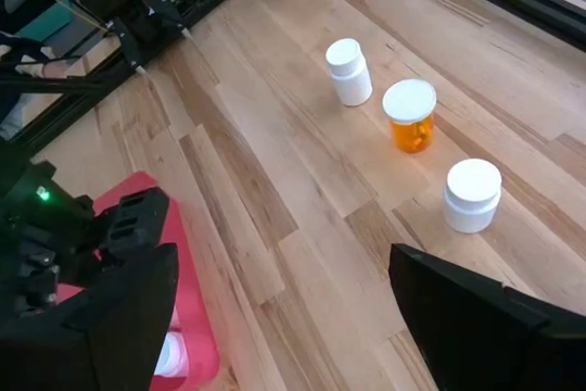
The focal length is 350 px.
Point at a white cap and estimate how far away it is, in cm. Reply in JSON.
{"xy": [409, 99], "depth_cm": 31.6}
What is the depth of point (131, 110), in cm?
61.4
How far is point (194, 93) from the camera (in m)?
0.56
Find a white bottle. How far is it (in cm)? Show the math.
Pixel: (349, 74)
Opposite edges: (340, 39), (358, 104)
Apparent size = √((358 - 340)² + (104 - 39)²) = 67 px
Real size ≈ 7.6 cm
Distance from the camera = focal length · real size / apparent size = 350 · 7.6 / 67 = 39.7 cm
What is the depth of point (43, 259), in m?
0.24
